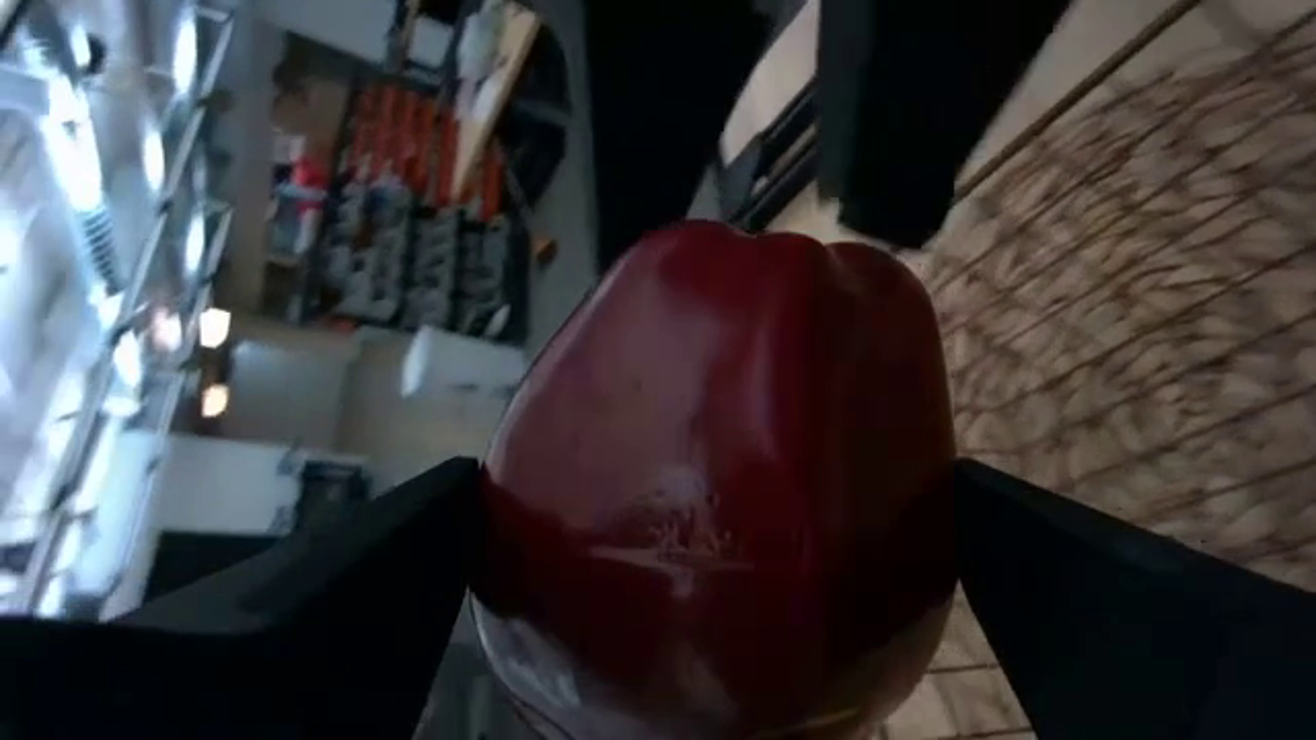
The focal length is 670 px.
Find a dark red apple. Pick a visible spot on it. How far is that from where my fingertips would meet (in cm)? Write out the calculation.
Where the fingertips would meet: at (724, 492), depth ≈ 11.0 cm
Dark red apple: at (714, 582), depth ≈ 8.1 cm
Forward = object depth - fingertip depth = 8.1 - 11.0 = -2.9 cm
Right of the fingertips ≈ -0.4 cm
Down from the fingertips ≈ 0.6 cm
Total distance = √(forward² + right² + down²) = √((-2.9)² + (-0.4)² + 0.6²) = 3.0 cm
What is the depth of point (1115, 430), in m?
0.31
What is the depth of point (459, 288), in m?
3.96
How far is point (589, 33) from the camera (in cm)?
13.1
